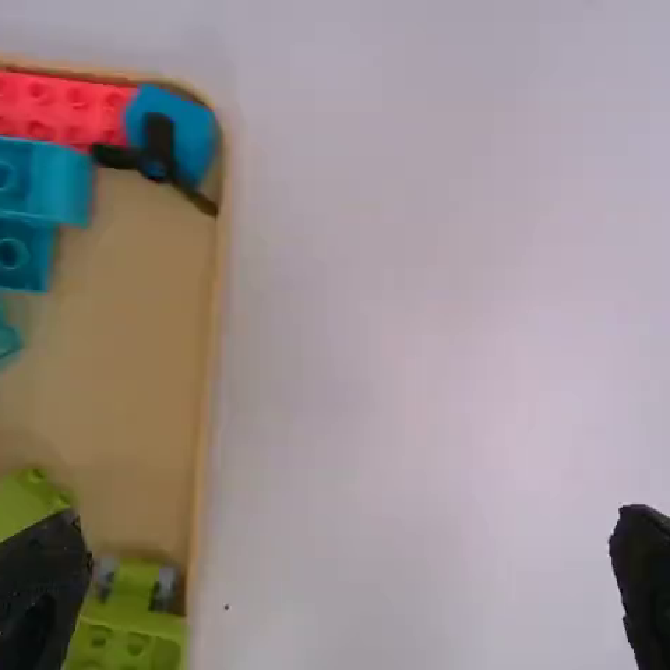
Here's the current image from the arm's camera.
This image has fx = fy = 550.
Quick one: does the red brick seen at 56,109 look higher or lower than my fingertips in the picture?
Higher.
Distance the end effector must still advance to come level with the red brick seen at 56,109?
~18.4 cm.
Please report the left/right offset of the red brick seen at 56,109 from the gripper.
12.7 cm left.
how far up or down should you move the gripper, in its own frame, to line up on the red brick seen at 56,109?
6.0 cm up.
